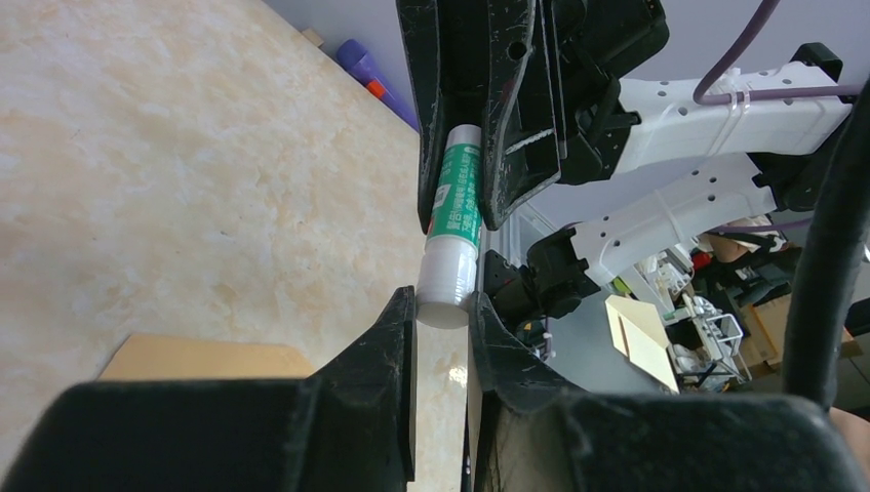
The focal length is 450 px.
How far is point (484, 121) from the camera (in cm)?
18.0
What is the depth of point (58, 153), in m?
0.325
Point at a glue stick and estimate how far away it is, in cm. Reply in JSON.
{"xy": [448, 265], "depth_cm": 14.4}
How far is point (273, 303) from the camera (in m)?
0.386
